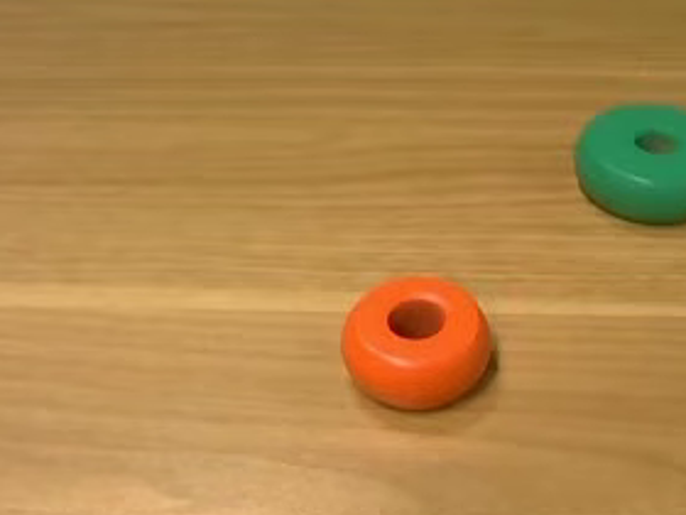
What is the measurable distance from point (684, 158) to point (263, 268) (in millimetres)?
153

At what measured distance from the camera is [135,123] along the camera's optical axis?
0.407 metres

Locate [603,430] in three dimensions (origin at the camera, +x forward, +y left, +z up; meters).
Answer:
(0.264, -0.074, -0.049)

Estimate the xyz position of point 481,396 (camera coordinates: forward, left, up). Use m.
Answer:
(0.279, -0.041, -0.041)

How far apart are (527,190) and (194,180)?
124mm

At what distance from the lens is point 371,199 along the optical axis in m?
0.358

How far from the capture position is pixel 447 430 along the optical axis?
0.885 feet

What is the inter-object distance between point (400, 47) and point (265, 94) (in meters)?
0.069

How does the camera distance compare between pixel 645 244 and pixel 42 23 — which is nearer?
pixel 645 244

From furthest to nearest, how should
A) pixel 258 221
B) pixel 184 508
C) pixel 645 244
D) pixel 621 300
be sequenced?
pixel 258 221, pixel 645 244, pixel 621 300, pixel 184 508

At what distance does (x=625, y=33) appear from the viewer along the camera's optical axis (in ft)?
1.469

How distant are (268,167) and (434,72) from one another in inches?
3.80

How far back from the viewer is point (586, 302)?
1.006ft

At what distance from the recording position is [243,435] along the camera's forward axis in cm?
27.5

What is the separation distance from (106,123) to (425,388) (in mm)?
204

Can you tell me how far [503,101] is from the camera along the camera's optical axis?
40.5cm

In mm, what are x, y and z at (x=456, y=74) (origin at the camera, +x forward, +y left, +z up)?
(426, -51, 80)

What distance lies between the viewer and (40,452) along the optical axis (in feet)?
0.910

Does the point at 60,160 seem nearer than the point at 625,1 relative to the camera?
Yes

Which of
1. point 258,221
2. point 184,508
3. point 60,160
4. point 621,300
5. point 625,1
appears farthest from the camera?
point 625,1

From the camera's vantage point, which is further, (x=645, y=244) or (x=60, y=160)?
(x=60, y=160)

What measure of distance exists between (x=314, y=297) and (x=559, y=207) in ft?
0.320

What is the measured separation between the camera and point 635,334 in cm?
29.3
